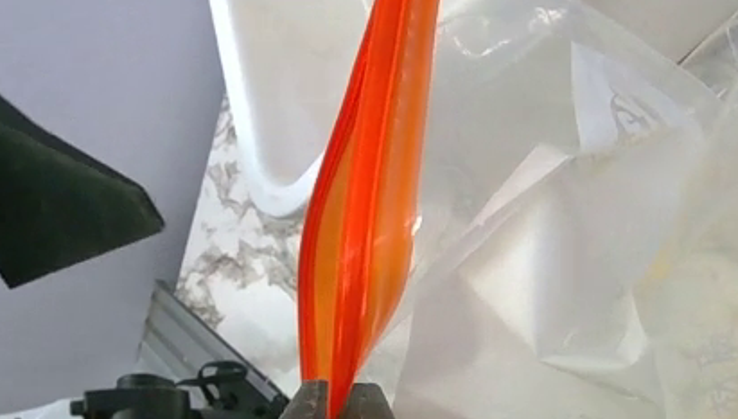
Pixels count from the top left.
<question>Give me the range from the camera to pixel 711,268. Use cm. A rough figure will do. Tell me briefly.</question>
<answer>Maybe 34 cm.</answer>
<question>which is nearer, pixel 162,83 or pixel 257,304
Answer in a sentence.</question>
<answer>Pixel 257,304 is closest.</answer>
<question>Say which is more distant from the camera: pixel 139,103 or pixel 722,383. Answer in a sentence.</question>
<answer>The more distant is pixel 139,103.</answer>
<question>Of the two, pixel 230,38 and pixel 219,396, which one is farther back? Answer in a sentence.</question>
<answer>Pixel 219,396, it's more distant.</answer>
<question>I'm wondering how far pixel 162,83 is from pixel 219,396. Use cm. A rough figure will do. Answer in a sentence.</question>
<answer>That's roughly 32 cm.</answer>
